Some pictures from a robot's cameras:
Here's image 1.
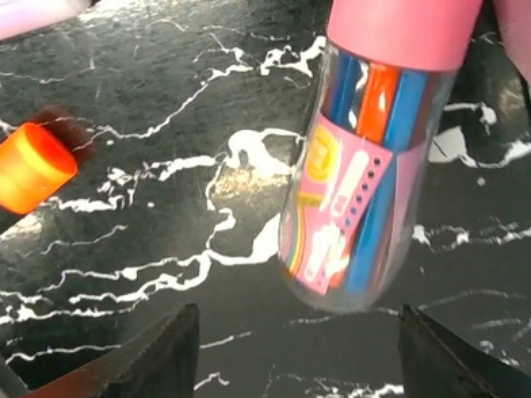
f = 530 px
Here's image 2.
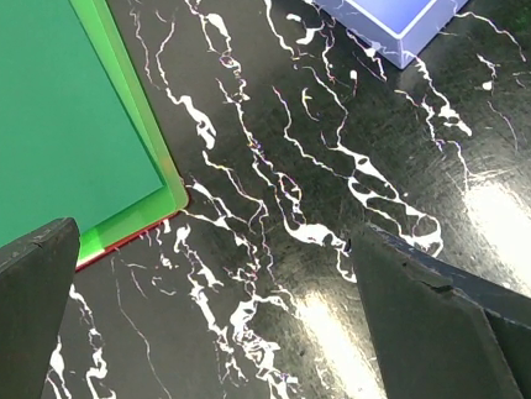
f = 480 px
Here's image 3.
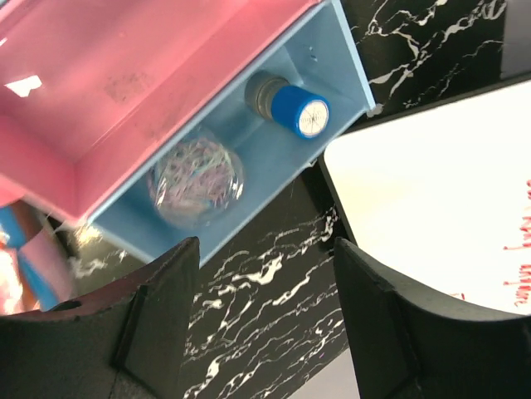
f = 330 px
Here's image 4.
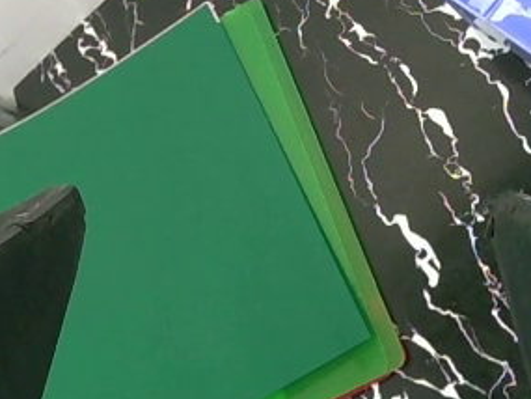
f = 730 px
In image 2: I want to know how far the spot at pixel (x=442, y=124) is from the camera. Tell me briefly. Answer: It's about 34.4 centimetres away.
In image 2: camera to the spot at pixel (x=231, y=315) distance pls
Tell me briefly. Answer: It's 37.0 centimetres away.
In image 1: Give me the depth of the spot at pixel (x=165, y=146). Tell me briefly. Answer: Roughly 22.2 centimetres.
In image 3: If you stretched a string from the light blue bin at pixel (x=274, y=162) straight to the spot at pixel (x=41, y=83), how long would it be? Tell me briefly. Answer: Somewhere around 14.3 centimetres.
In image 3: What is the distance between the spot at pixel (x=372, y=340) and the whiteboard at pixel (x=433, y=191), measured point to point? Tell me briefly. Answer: Best guess: 22.4 centimetres.
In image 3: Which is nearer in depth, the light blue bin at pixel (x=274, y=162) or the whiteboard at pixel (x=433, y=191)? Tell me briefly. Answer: That would be the light blue bin.
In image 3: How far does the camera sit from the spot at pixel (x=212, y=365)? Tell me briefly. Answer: Around 37.3 centimetres.
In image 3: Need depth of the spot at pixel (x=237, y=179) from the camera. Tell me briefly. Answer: About 21.8 centimetres from the camera.
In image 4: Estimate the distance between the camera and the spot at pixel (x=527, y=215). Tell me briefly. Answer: The depth is 13.1 centimetres.
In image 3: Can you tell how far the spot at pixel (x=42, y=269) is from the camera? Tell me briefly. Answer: 19.2 centimetres from the camera.
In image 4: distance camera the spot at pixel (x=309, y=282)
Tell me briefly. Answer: That's 47.8 centimetres.
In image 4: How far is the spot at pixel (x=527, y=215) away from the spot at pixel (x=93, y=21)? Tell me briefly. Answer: It's about 64.5 centimetres.
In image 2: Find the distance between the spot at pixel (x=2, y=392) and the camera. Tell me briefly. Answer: The depth is 9.7 centimetres.
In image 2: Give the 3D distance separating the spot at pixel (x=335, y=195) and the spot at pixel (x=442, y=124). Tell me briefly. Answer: 8.9 centimetres or so.
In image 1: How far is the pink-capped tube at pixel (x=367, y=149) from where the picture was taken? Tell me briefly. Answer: Depth: 16.5 centimetres.
